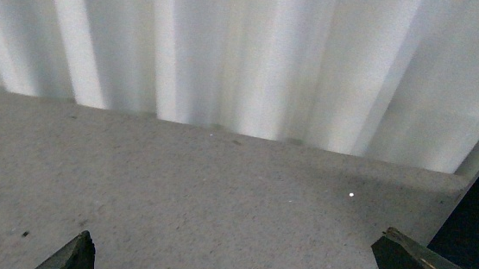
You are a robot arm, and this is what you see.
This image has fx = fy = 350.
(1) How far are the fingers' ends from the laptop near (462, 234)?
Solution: 0.310 m
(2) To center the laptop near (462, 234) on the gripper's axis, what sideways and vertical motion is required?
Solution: 0.227 m right / 0.136 m down
